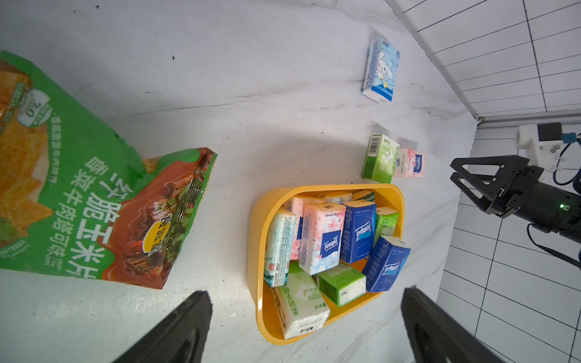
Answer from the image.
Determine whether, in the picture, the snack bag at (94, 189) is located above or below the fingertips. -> In the picture, the snack bag at (94, 189) is above the fingertips.
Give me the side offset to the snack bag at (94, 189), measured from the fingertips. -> The horizontal offset in the image from the tool tip to the snack bag at (94, 189) is 12.1 cm left.
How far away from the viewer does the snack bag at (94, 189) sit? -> Looking through the camera, the snack bag at (94, 189) is about 11.9 cm away.
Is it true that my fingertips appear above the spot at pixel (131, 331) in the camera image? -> Yes.
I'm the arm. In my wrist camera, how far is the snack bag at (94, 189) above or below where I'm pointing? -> For the arm to point straight at the snack bag at (94, 189), its up/down shift in the gripper's own frame is 3.1 cm up.
